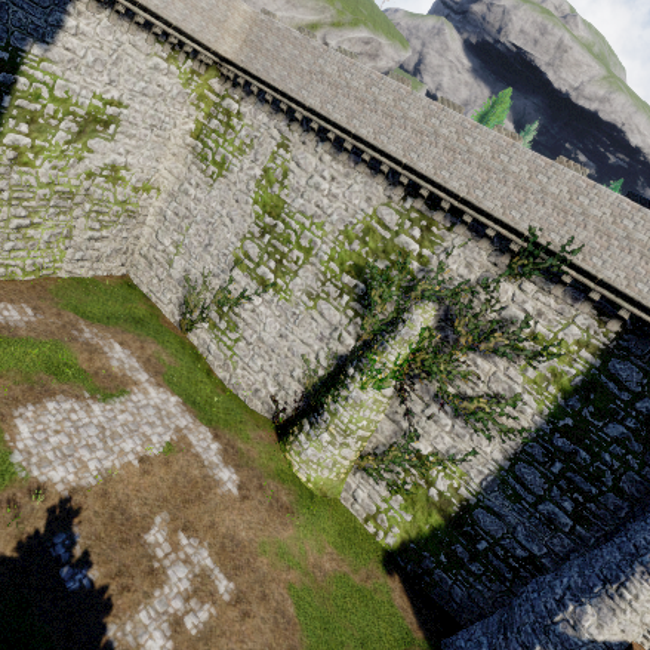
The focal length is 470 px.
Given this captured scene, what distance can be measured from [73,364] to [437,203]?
633 inches

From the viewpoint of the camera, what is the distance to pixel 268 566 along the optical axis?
57.5 feet

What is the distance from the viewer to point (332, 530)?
20.8 m

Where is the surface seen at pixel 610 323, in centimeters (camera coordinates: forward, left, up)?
(1703, -955, 19)

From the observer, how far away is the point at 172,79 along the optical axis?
21234 millimetres

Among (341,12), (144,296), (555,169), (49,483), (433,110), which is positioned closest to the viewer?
(49,483)

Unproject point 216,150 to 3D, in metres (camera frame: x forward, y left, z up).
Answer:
(23.36, 5.66, 9.14)

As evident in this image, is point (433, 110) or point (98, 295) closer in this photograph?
point (433, 110)

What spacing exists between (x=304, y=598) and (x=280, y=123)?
19551 millimetres

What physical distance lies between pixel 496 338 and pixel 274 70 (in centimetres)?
1533

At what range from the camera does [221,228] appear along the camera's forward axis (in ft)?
77.8

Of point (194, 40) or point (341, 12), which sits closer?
point (194, 40)

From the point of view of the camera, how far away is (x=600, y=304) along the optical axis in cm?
1720

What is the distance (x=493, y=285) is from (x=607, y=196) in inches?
184

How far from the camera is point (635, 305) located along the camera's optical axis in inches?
647

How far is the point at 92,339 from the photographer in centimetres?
2022

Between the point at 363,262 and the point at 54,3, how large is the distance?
15503mm

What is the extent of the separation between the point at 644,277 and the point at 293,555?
15431 millimetres

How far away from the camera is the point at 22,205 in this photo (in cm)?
1902

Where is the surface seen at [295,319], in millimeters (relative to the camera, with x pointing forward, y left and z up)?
(22374, 1482, 390)

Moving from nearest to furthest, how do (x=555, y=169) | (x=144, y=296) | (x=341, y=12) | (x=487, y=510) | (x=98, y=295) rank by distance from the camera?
(x=555, y=169) < (x=487, y=510) < (x=98, y=295) < (x=144, y=296) < (x=341, y=12)

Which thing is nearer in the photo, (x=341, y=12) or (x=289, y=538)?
(x=289, y=538)

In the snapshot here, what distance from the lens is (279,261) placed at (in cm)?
2244
